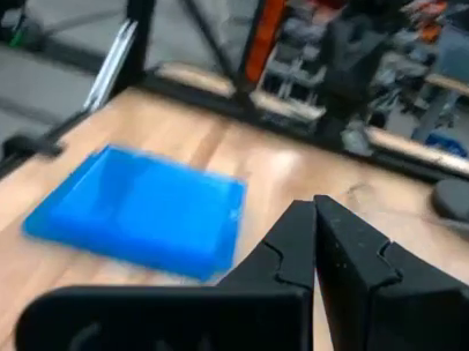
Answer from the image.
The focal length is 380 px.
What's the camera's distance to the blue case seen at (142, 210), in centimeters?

Roughly 36.2 cm.

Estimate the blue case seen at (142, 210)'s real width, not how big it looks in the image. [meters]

Roughly 0.176 m.

